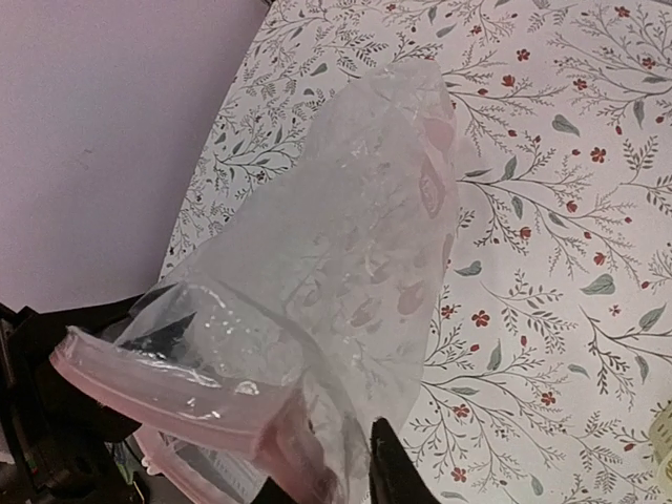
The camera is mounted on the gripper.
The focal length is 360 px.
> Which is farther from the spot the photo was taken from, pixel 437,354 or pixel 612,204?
Pixel 437,354.
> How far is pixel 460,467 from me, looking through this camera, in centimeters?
About 30.8 cm.
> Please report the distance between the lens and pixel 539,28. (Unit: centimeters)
About 31.0 cm.
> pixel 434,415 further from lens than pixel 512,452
Yes.
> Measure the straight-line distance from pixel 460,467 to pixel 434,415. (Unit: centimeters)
About 6.6 cm.
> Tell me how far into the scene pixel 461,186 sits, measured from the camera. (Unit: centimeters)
About 35.2 cm.
